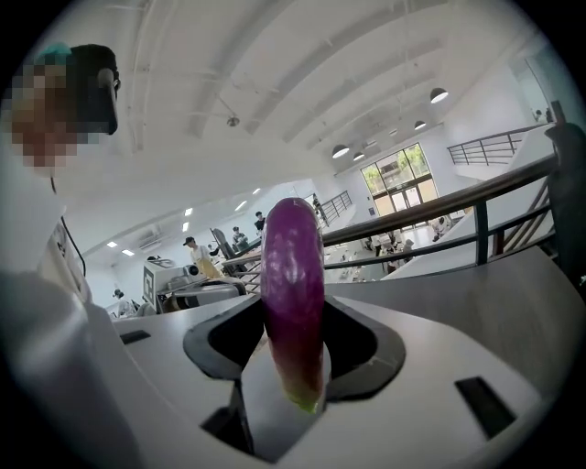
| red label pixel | red label not visible |
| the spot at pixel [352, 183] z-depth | 6.55 m |
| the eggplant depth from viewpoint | 0.08 m |
